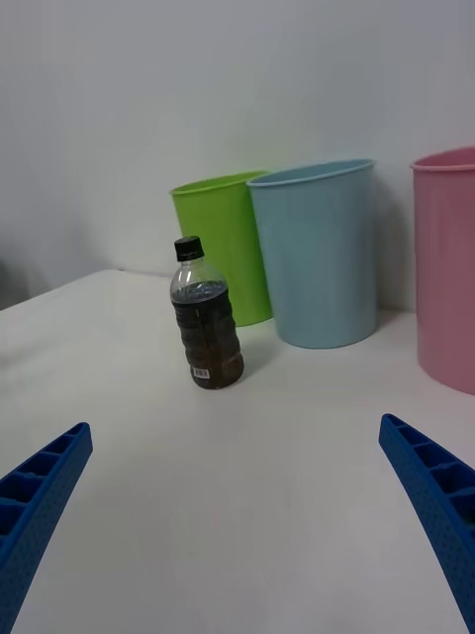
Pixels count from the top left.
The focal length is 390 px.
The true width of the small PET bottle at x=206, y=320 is 2.5 in.
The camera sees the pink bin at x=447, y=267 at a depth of 14.0 in.
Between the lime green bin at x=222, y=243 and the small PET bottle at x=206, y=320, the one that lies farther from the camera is the lime green bin.
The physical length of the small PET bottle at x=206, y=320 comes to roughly 7.3 in.
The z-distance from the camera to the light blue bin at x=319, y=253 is 18.2 in.
